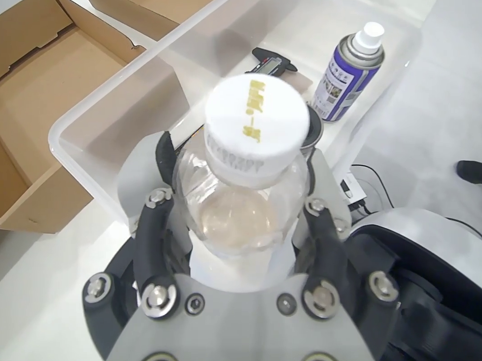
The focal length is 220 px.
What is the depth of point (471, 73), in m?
1.234
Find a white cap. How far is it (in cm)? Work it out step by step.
Location: (366, 41)
Edge pixels: (360, 50), (380, 24)
Apparent size = sqrt((380 - 360)^2 + (50 - 24)^2) = 33 px
Actual size ≈ 2.6 cm
Distance from the camera = focal length * actual size / apparent size = 220 * 2.6 / 33 = 17.3 cm
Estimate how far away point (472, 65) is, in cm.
126.3
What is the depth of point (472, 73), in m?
1.233
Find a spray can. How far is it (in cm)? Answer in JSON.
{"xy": [358, 57], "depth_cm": 18.5}
